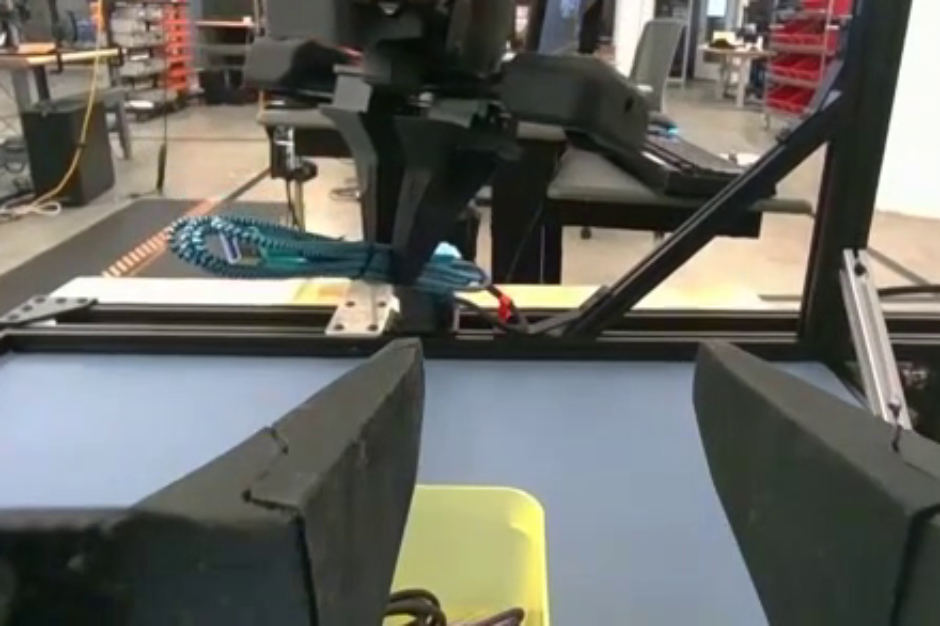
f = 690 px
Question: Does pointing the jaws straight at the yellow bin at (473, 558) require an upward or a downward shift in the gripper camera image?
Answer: down

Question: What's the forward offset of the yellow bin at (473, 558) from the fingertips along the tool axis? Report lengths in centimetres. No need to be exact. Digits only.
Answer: 18

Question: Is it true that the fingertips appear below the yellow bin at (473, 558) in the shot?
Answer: no

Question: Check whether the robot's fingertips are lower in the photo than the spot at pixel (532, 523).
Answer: no

